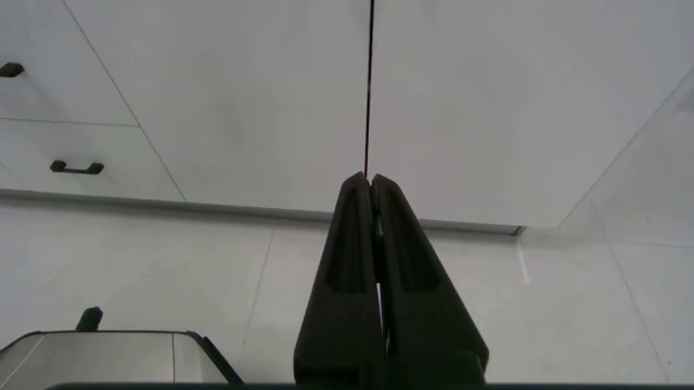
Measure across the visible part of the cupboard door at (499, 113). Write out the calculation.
Real size ≈ 35.1 cm
Edge pixels: (373, 113), (652, 113)
Size in the image = 652 - 373 = 279 px
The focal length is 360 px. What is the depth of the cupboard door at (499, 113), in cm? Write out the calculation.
Depth = focal length × real size / size in the image = 360 × 35.1 / 279 = 45.3 cm
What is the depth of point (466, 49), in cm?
40.7
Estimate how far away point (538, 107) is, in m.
0.456
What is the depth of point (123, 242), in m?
0.797
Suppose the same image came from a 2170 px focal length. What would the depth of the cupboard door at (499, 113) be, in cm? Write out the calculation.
Depth = focal length × real size / size in the image = 2170 × 35.1 / 279 = 273.0 cm
